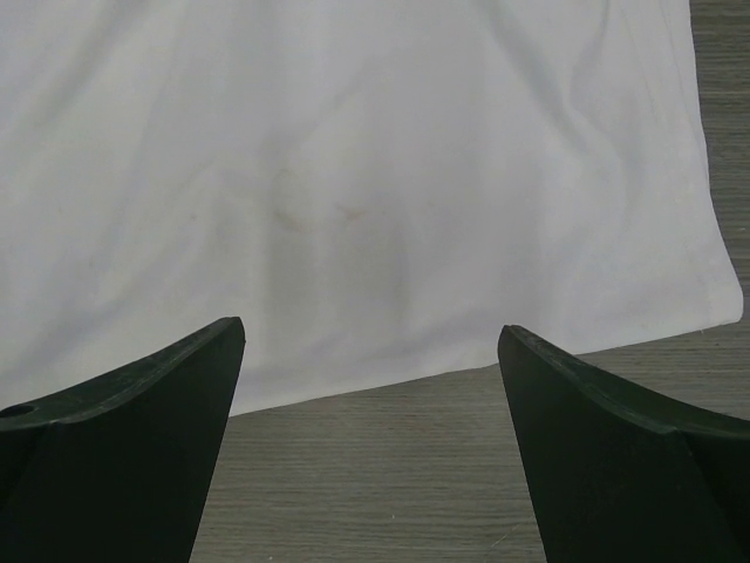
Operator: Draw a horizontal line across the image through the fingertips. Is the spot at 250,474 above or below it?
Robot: The spot at 250,474 appears below the fingertips in the image.
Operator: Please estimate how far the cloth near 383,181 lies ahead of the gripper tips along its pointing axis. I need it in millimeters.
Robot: Roughly 122 millimeters ahead of the tips.
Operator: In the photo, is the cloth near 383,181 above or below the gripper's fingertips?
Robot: In the photo, the cloth near 383,181 is above the gripper's fingertips.
